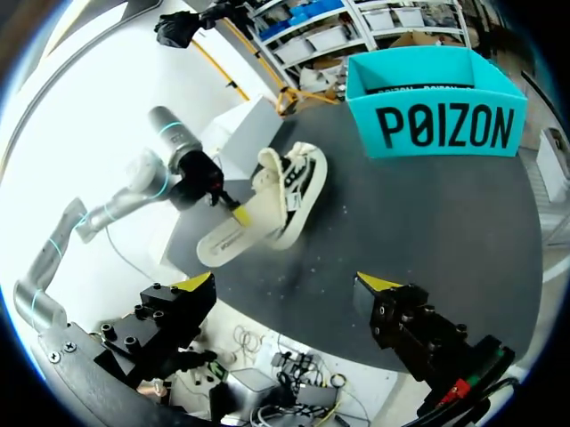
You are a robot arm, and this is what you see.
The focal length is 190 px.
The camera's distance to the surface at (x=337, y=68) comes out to 65.7 in.
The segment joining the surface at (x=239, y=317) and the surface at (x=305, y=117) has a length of 53.6 in.
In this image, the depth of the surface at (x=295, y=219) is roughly 14.7 in.
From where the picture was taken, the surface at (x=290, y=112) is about 86.0 in away.
